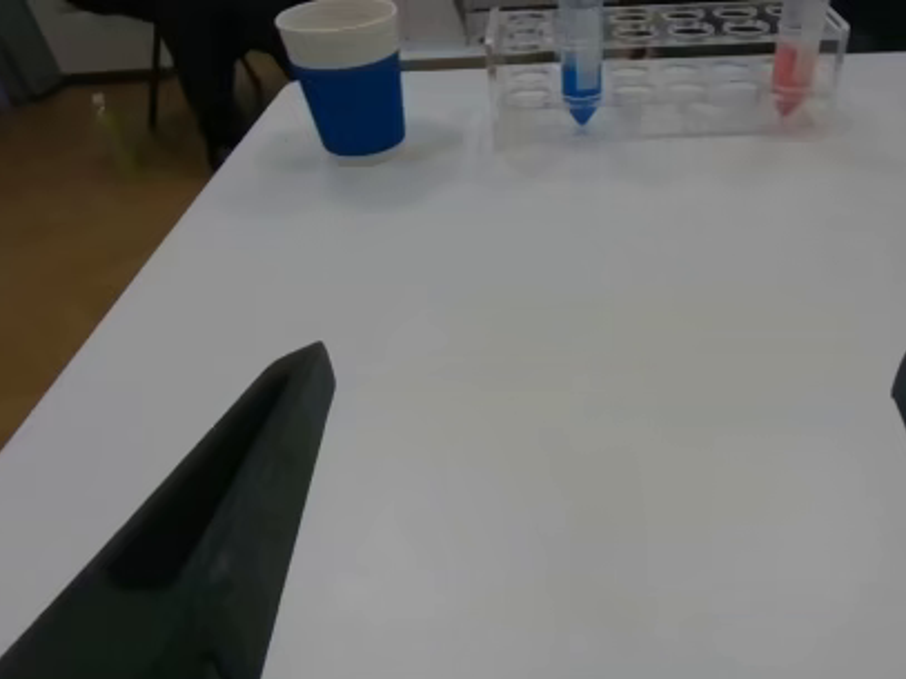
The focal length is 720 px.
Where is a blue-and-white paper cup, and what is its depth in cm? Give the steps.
Position in the image: (339, 32)
Edge pixels: (301, 83), (398, 76)
Apparent span = sqrt((398 - 301)^2 + (83 - 76)^2) = 97 px
True span ≈ 6.2 cm
Distance from the camera = focal length * true span / apparent span = 720 * 6.2 / 97 = 46.0 cm
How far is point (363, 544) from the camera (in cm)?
26.7
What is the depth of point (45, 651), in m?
0.078
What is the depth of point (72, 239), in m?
1.899
